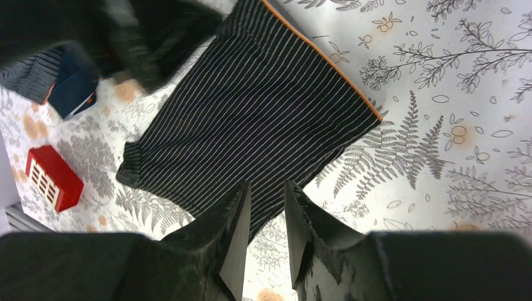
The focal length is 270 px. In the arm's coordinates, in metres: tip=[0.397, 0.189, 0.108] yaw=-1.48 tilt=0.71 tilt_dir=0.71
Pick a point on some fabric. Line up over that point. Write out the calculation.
Fabric: pixel (263, 115)
Going straight down, the gripper lands at: (318, 143)
Gap right in the image ≈ -0.054 m
Gap up in the image ≈ 0.019 m
Image right, in the arm's axes = (cos(yaw), sin(yaw)) = (cos(-1.48), sin(-1.48)) = (0.091, -0.996)
Image up, in the arm's axes = (-sin(yaw), cos(yaw)) = (0.996, 0.091)
Move = gap right * image right + gap up * image up = -0.054 * (0.091, -0.996) + 0.019 * (0.996, 0.091) = (0.014, 0.056) m
Goal = tip + move = (0.397, 0.189) + (0.014, 0.056) = (0.411, 0.245) m
Distance to move = sqrt(0.014^2 + 0.056^2) = 0.058 m
Lined up to begin with (within 0.02 m)? 0.058 >= 0.02, so no
